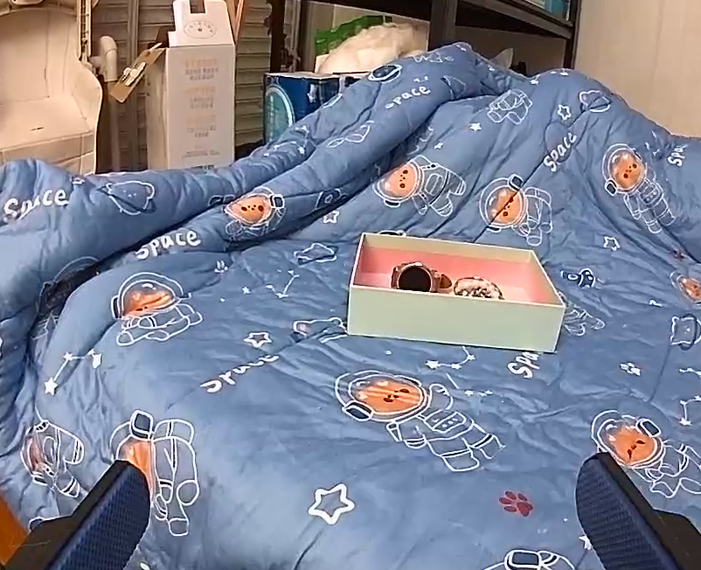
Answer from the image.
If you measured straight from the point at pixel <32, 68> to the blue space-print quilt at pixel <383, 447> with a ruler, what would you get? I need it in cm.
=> 149.4
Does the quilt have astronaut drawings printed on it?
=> Yes, it has astronaut drawings on it.
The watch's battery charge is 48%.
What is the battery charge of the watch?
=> 48%
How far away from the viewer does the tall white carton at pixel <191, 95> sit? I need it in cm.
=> 80.3
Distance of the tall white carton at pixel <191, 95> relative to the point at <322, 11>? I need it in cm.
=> 156.0
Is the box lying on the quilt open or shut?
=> Open
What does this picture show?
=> A gripper's two dark jaws face a rumpled blue space-themed quilt, on which sits a pale green box with a pink interior holding a watch and another small item, with cartons and a white seat behind.
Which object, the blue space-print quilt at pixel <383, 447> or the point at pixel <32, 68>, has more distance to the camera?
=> point at pixel <32, 68>
